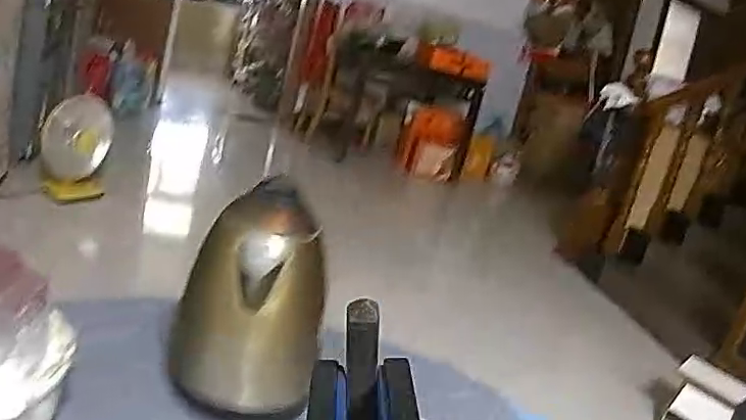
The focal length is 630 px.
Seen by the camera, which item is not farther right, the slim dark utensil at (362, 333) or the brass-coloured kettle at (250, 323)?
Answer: The brass-coloured kettle.
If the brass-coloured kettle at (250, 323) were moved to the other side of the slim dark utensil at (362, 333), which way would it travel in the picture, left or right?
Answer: Right.
